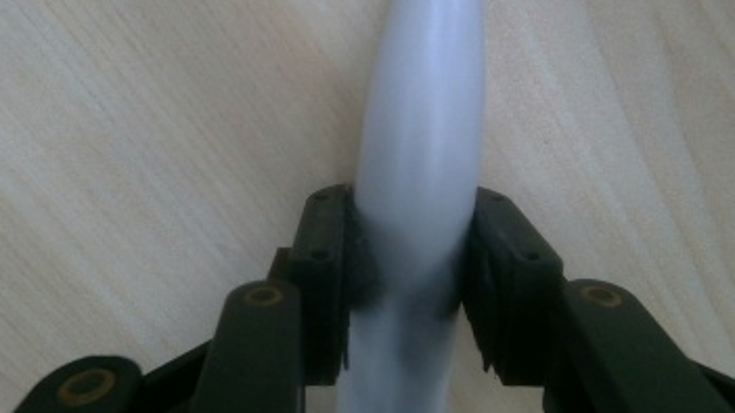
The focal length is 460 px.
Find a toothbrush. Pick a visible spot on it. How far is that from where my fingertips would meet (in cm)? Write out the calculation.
Where the fingertips would meet: pixel (397, 225), depth ≈ 11.2 cm
Toothbrush: pixel (421, 133), depth ≈ 8.0 cm
Forward = object depth - fingertip depth = 8.0 - 11.2 = -3.2 cm
Right of the fingertips ≈ 0.2 cm
Down from the fingertips ≈ -1.9 cm
Straight-line distance = √(forward² + right² + down²) = √((-3.2)² + 0.2² + (-1.9)²) = 3.7 cm
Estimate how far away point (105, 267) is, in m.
0.114
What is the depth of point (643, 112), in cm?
10.7
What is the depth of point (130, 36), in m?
0.100
